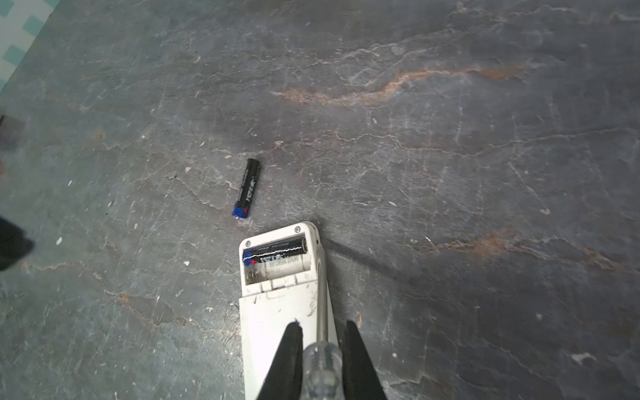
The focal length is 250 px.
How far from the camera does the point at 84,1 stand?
382mm

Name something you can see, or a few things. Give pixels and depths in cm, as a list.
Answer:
- screwdriver (322, 370): 7.1 cm

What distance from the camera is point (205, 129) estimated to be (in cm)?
22.7

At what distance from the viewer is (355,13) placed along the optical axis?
200mm

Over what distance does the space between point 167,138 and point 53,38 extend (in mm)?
353

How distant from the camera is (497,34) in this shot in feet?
0.519

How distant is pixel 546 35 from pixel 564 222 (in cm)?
10.7

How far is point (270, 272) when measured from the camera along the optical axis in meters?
0.160

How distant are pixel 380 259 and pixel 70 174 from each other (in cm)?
34.5

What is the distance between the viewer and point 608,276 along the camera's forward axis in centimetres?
11.5

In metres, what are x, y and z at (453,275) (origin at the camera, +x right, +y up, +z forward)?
(0.073, -0.038, 0.136)

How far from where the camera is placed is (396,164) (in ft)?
0.526

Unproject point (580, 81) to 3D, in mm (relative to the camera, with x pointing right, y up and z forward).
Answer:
(145, 62, 137)

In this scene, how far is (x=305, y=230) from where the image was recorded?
157mm

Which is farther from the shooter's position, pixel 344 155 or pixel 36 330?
pixel 36 330

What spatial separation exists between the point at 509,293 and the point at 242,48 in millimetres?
269

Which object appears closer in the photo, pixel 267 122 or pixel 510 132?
pixel 510 132

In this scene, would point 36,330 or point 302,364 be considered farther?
point 36,330
